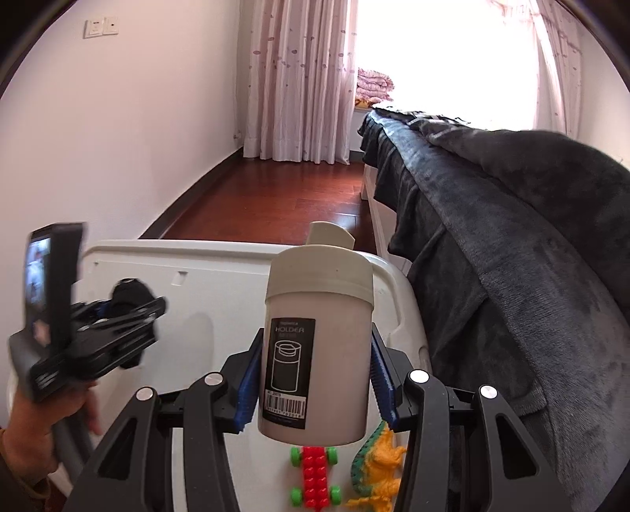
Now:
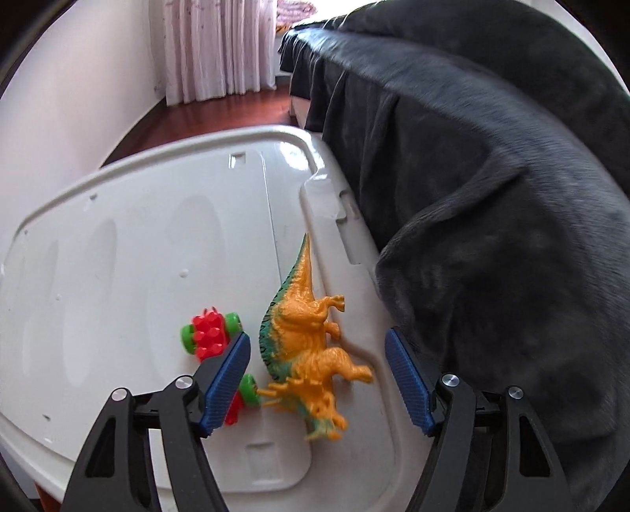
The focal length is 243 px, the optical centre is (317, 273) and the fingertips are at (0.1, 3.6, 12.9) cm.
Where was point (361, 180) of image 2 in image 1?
[438, 346]
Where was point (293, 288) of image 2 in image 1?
[382, 439]
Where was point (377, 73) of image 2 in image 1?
[475, 254]
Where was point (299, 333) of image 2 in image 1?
[381, 470]
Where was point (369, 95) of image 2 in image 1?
[463, 274]
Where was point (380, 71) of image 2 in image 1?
[478, 253]
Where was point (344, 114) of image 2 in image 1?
[432, 264]
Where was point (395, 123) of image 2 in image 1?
[478, 315]
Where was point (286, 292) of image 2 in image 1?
[376, 441]
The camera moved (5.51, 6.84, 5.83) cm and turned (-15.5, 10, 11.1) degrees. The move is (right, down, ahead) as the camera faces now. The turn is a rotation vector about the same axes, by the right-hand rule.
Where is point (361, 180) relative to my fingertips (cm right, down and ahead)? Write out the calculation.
Same point in image 1: (438, 346)
Lens distortion: too large to triangulate
Depth by eye ≈ 19.5 cm
Right of the camera ≈ 3.8 cm
Down from the camera ≈ -7.9 cm
From the fingertips = (right, down, depth) - fingertips = (3.8, -7.9, 19.5) - (0.1, 3.6, 12.9) = (3.7, -11.5, 6.6) cm
Would the fingertips close on that exact spot? no
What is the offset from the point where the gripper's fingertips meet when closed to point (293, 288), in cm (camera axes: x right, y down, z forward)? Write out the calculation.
Same point in image 1: (382, 439)
Lens distortion: too large to triangulate
Depth by eye ≈ 13.7 cm
Right of the camera = (x - centre x) * depth / focal length = (293 - 317) * 13.7 / 243 = -1.4 cm
Down from the camera = (y - centre y) * depth / focal length = (288 - 273) * 13.7 / 243 = 0.8 cm
From the fingertips = (right, down, depth) - fingertips = (-1.4, 0.8, 13.7) - (0.1, 3.6, 12.9) = (-1.5, -2.8, 0.8) cm
Would the fingertips close on that exact spot? no
